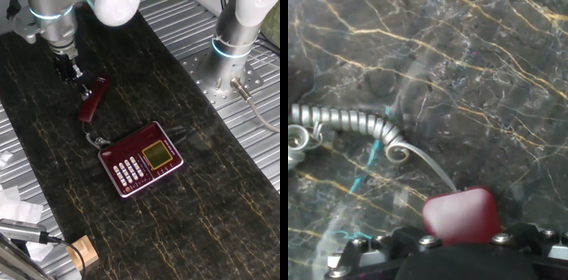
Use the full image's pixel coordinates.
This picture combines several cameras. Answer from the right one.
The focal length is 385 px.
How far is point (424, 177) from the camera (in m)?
0.257
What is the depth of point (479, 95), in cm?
25.0
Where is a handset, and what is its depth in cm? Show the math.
Pixel: (461, 216)
Opposite edges: (425, 227), (496, 211)
Apparent size = sqrt((496 - 425)^2 + (227 - 211)^2) = 73 px
Physical size: about 4.6 cm
Depth = focal length * physical size / apparent size = 385 * 4.6 / 73 = 24.3 cm
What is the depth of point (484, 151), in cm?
25.7
